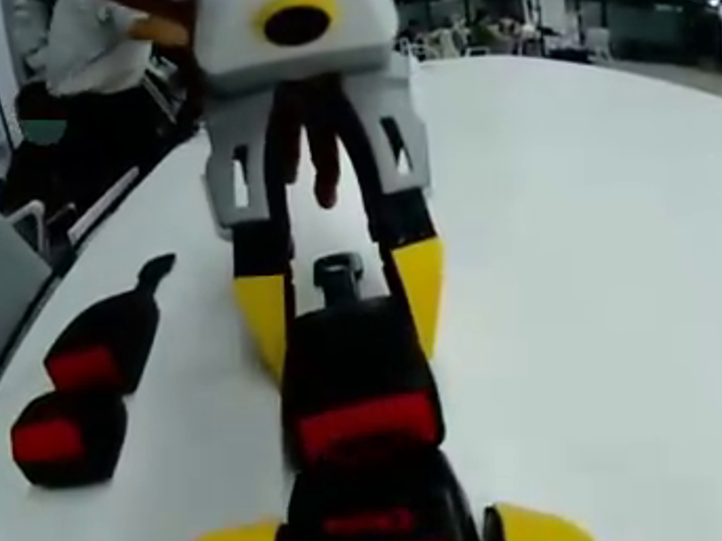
1. From where this photo was taken, how far away is the spot at pixel [396, 226]?
17.5 centimetres
2. Judging from the image, how far is the spot at pixel [249, 205] from the spot at pixel [607, 219]?
23.1 centimetres
3. Could you estimate how far the spot at pixel [607, 219] is from the camera?
26.8 centimetres
